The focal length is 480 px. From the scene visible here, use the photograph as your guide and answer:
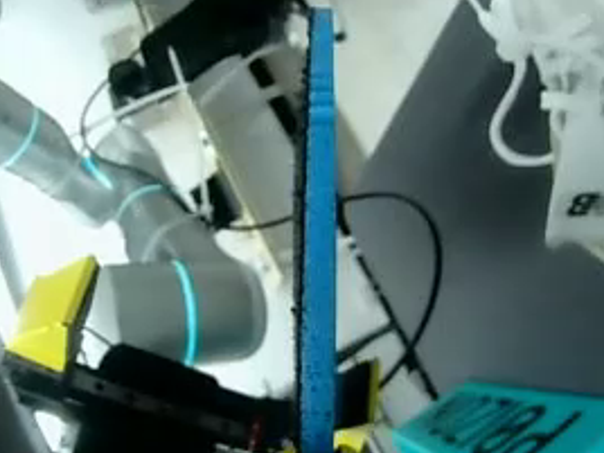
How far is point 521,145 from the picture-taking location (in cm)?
38.2

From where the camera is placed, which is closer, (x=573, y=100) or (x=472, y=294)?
(x=573, y=100)

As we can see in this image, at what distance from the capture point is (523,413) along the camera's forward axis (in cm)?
48.0

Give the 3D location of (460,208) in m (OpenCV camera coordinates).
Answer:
(0.183, -0.023, 0.529)

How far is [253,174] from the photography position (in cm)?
337.0

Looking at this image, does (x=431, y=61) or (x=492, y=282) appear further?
(x=492, y=282)

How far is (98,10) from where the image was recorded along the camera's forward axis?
3569 mm

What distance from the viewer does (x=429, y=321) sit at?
0.78m

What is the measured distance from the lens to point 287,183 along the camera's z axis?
337.6 centimetres

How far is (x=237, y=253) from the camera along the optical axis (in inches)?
121.28

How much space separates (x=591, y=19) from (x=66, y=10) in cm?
441.8

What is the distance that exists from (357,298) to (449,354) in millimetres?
2464

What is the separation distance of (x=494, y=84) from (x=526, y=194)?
0.11 m

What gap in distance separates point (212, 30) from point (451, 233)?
162.9 centimetres

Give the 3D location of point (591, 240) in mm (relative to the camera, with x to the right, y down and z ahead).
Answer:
(123, 3, 176)

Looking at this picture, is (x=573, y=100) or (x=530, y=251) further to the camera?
(x=530, y=251)

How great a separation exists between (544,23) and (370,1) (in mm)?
1833

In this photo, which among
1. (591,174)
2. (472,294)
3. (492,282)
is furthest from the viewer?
(472,294)

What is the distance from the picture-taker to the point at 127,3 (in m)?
3.61

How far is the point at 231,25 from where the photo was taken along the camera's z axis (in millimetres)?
1913

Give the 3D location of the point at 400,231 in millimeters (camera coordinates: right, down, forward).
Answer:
(152, 6, 732)

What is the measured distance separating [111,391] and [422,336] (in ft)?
2.42

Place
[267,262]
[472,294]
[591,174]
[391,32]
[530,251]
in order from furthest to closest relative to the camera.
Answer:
[267,262]
[391,32]
[472,294]
[530,251]
[591,174]
